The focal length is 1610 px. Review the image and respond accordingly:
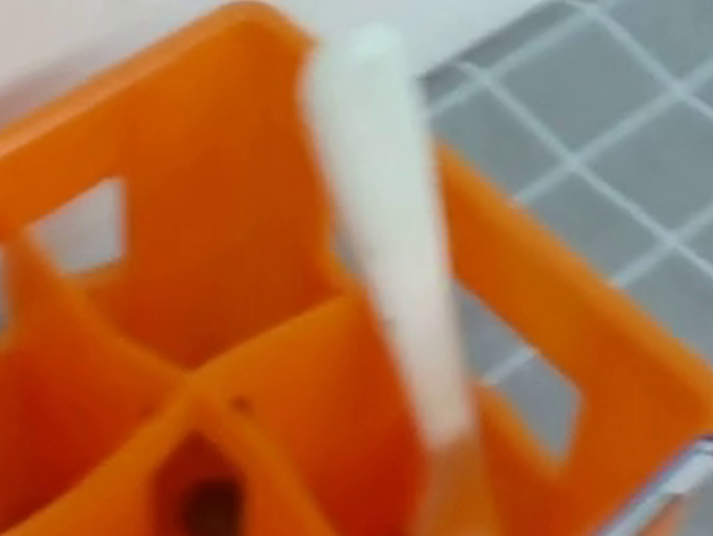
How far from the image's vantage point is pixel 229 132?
1.238 ft

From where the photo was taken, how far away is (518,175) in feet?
1.63

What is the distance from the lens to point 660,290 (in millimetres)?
471

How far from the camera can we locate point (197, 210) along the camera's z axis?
1.277ft

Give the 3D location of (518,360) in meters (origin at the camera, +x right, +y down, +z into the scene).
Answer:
(0.045, 0.025, 0.453)

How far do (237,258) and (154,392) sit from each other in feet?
0.23

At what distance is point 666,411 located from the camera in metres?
0.32

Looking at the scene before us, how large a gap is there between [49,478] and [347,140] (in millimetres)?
151

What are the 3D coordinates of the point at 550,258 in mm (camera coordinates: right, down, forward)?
(40, -2, 332)

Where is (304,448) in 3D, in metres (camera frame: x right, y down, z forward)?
(-0.012, 0.042, 0.378)

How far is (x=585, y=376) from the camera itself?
33.6 cm

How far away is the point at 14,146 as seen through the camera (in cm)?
33.4

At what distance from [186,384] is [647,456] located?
0.309 ft

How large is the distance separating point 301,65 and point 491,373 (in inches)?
5.11

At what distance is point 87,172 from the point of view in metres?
0.35

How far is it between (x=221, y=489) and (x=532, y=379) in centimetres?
11.6

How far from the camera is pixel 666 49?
535 millimetres

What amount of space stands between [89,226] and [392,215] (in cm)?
11.6
